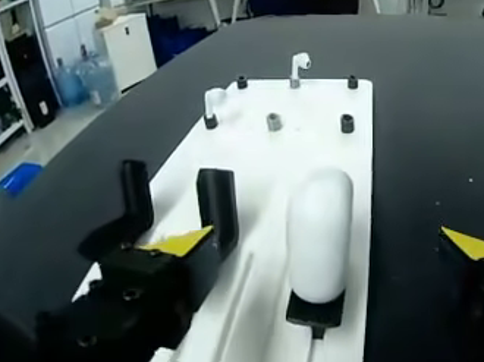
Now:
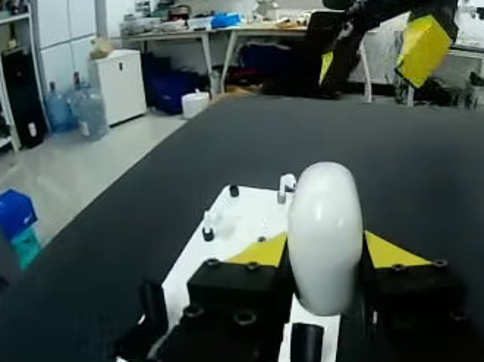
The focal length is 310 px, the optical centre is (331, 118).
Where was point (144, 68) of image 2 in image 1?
[151, 29]
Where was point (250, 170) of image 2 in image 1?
[259, 70]
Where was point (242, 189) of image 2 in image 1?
[251, 82]
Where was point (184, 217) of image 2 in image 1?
[186, 116]
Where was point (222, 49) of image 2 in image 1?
[229, 1]
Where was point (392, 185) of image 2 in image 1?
[416, 71]
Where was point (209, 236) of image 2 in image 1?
[211, 123]
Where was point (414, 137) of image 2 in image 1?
[433, 36]
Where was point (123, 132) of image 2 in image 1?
hidden
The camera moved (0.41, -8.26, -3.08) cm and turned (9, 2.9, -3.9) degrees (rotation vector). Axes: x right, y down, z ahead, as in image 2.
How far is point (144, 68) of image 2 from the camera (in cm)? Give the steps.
In image 1: (151, 29)
Lens distortion: too large to triangulate
Estimated depth ≈ 271.7 cm
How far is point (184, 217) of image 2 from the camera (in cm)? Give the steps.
In image 1: (186, 116)
Lens distortion: too large to triangulate
Estimated depth ≈ 32.0 cm
